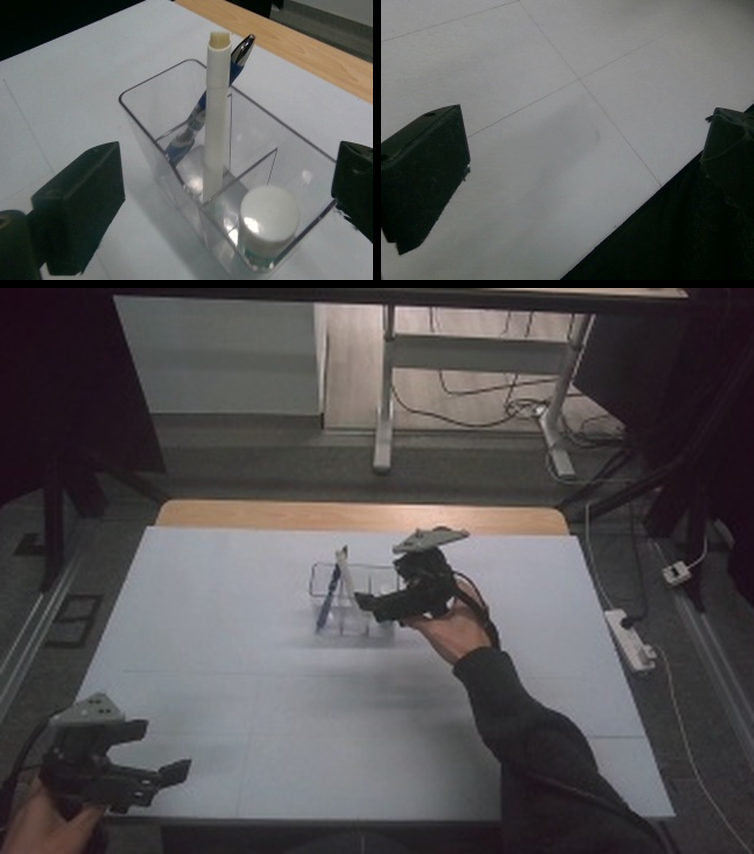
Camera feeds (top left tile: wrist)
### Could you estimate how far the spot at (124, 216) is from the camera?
I'd say 0.221 m.

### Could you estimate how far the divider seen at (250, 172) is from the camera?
I'd say 0.145 m.

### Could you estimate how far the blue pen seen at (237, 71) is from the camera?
I'd say 0.142 m.

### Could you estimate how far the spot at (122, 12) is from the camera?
I'd say 0.456 m.

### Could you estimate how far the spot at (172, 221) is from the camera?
I'd say 0.213 m.

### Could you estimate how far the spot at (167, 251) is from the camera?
I'd say 0.198 m.

